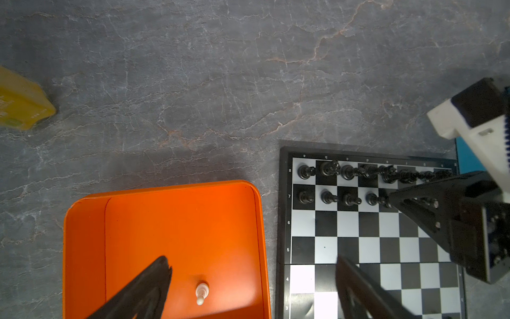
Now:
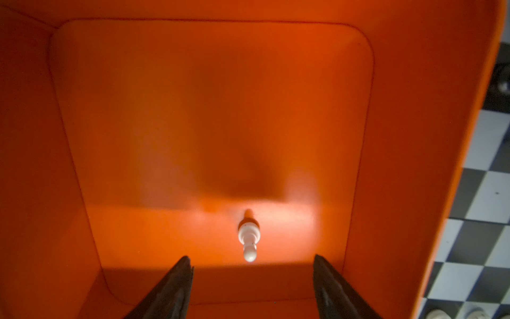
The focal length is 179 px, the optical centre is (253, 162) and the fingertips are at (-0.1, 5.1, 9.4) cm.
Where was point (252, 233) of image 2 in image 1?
[203, 289]
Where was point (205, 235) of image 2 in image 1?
[176, 294]
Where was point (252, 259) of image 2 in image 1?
[201, 303]
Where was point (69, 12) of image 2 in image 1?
[117, 193]
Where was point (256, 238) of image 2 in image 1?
[206, 292]
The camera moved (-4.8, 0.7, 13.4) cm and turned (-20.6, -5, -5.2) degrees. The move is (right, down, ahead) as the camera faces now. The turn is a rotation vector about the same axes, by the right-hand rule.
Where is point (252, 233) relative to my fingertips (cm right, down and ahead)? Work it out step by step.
Match in image 1: (203, 289)
Lens distortion: small
With the camera's turn undone = (203, 289) rotated by (20.6, 5, 5.2) degrees = (219, 204)
Disparity in x = 219 − 252 = -33 px
Pixels from centre = 219 − 253 = -34 px
Depth = (focal length × move right − pixels from centre × move ahead) ÷ disparity = (179 × (-4.8) − (-34) × 13.4) ÷ (-33) = (-859.2 − (-455.6)) ÷ (-33) = -403.6 ÷ (-33) = 12.2 cm
Right of the camera ≈ 0.0 cm
Down from the camera ≈ 4.5 cm
From the fingertips = (right, down, depth) − fingertips = (0.0, 4.5, 12.2) − (-0.1, 5.1, 9.4) = (0.1, -0.6, 2.8) cm
Between the fingers? no
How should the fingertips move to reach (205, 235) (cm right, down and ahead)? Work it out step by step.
Match in image 1: (176, 294)
Lens distortion: small, but non-square pixels can throw off triangulation
Estimated depth ≈ 12.8 cm
Right of the camera ≈ -3.4 cm
Down from the camera ≈ 4.9 cm
From the fingertips = (right, down, depth) − fingertips = (-3.4, 4.9, 12.8) − (-0.1, 5.1, 9.4) = (-3.3, -0.2, 3.4) cm
Between the fingers? no
